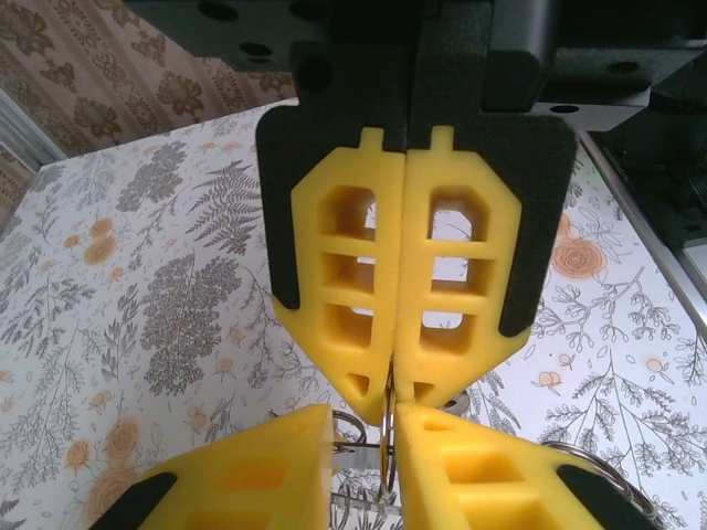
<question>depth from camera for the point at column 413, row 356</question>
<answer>Roughly 8.8 centimetres.</answer>
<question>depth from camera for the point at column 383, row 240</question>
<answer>Roughly 7.8 centimetres.</answer>
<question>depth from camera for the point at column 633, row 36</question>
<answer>Roughly 7.9 centimetres.</answer>
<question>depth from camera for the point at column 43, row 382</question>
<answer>Roughly 40.0 centimetres.</answer>
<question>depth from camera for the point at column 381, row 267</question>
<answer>Roughly 8.1 centimetres.</answer>
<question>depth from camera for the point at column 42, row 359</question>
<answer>Roughly 41.7 centimetres.</answer>
